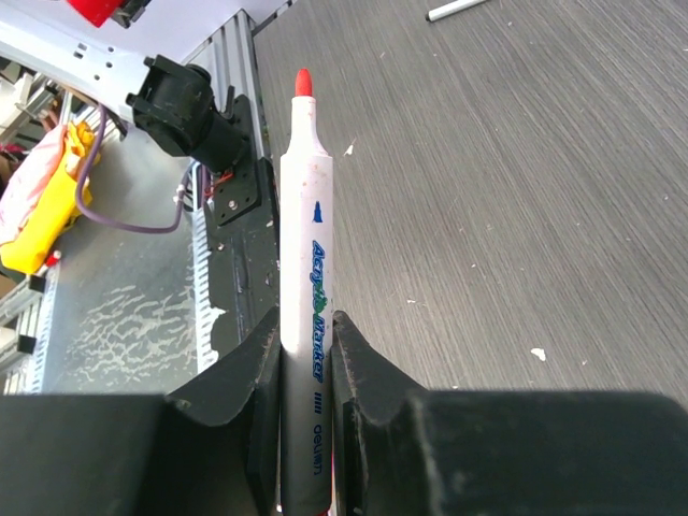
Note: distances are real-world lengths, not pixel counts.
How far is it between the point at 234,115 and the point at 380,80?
8.82 inches

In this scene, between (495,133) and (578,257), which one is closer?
(578,257)

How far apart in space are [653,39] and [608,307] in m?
0.212

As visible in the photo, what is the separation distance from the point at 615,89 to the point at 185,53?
0.681 m

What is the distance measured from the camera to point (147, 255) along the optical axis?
24.96 inches

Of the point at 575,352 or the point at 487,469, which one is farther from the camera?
the point at 575,352

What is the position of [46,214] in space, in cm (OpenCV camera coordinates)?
(-50.3, -7.4, 75.2)

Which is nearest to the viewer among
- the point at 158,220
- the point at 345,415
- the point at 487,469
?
the point at 487,469

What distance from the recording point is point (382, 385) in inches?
3.36

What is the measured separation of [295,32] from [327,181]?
23.99 inches

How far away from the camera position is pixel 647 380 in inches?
11.21

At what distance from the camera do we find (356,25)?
22.47 inches

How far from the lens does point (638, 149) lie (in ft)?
1.108

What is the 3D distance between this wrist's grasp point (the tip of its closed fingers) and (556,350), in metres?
0.232

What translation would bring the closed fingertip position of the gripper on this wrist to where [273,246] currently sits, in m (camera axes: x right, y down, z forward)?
(-0.065, -0.032, 0.354)

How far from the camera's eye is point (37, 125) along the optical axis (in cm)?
130.3

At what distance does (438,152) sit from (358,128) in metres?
0.107

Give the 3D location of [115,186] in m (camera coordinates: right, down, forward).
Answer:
(-0.396, -0.124, 0.781)

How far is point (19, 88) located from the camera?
3.972ft

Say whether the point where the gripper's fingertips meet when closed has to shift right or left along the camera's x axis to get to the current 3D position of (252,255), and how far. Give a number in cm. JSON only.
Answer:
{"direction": "left", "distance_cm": 9.1}

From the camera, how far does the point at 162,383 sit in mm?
515

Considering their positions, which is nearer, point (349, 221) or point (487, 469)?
point (487, 469)

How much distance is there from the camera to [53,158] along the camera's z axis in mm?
816

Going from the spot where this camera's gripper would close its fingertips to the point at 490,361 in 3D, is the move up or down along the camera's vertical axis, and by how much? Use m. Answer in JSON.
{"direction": "down", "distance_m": 0.054}

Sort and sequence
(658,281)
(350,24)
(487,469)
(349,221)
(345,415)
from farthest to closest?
(350,24) > (349,221) > (658,281) > (345,415) > (487,469)

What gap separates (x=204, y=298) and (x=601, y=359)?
1.305 ft

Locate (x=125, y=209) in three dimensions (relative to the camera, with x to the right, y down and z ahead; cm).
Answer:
(-35.4, -7.9, 72.9)
